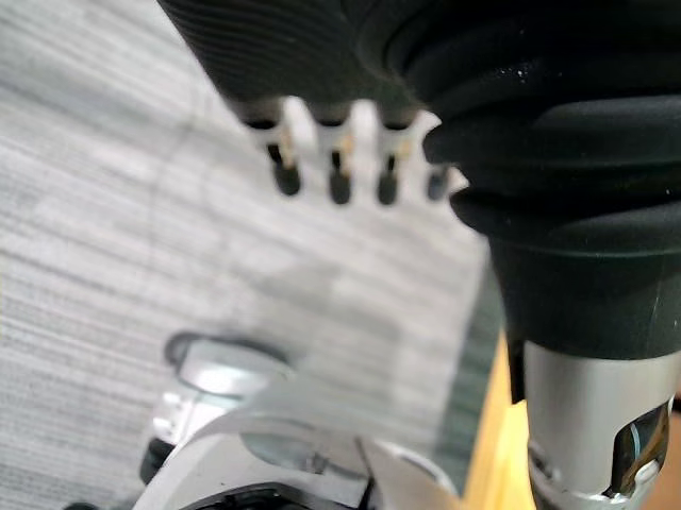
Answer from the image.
So how far away from us is the floor located at (105,267) in this picture? Answer in m. Around 0.496 m.
Let me know the depth of the spot at pixel (197,188). Answer in m. About 0.556 m from the camera.
Does the spot at pixel (93,326) appear deeper in the image than the spot at pixel (476,328)? Reply YES or NO. NO
Which object has the greater depth, the spot at pixel (140,394) or the spot at pixel (380,70)? The spot at pixel (140,394) is the farther one.
